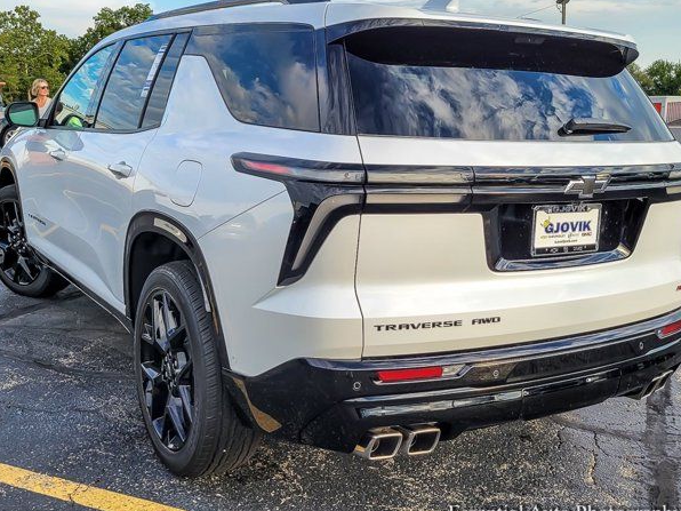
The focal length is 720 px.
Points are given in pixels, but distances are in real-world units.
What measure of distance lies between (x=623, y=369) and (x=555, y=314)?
0.44m

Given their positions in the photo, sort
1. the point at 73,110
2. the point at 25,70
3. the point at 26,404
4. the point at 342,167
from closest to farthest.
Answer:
the point at 342,167
the point at 26,404
the point at 73,110
the point at 25,70

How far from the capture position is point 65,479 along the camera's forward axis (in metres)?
2.94

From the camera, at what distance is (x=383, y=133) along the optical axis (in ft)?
7.40

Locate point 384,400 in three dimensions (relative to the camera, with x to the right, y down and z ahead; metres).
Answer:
(0.14, 0.46, 2.27)

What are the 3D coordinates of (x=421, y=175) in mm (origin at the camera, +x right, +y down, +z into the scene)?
(245, -243, 2178)

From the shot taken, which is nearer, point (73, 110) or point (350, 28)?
point (350, 28)

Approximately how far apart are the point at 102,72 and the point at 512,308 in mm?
2821

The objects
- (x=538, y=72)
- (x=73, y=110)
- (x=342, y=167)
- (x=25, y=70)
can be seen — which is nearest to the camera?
(x=342, y=167)

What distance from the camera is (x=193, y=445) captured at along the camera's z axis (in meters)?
2.72

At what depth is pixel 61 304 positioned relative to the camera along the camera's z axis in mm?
5387

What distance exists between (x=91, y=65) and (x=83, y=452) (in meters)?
2.34

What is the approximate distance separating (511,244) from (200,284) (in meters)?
1.15

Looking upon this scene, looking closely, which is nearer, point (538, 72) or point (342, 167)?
point (342, 167)

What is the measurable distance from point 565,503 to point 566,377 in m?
0.61

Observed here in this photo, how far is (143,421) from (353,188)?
180 centimetres

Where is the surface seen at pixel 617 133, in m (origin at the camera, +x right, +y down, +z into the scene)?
(1.03, -0.45, 2.66)

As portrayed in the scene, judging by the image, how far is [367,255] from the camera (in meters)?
2.20

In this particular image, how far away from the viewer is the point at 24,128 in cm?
502

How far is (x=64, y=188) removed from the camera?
4090mm

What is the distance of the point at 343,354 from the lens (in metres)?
2.23

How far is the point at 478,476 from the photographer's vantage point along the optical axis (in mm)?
3006
